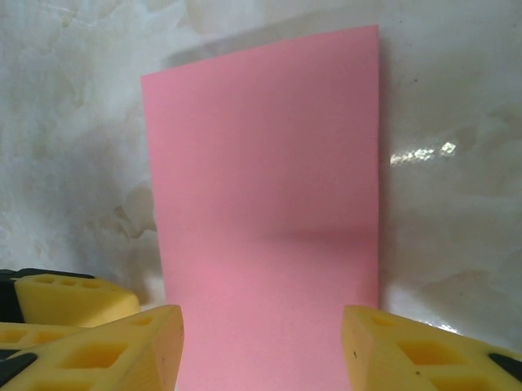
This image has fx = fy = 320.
Prompt: In tool terms, how much left/right and up/down until the tool tip points at the pink paper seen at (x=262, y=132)? Answer in a sentence.
Response: Move 0.000 meters to the left and 0.044 meters up to align with the pink paper.

Prompt: How far forward until the jaws are level with the pink paper? Tell me briefly.
Response: 0.044 meters forward.

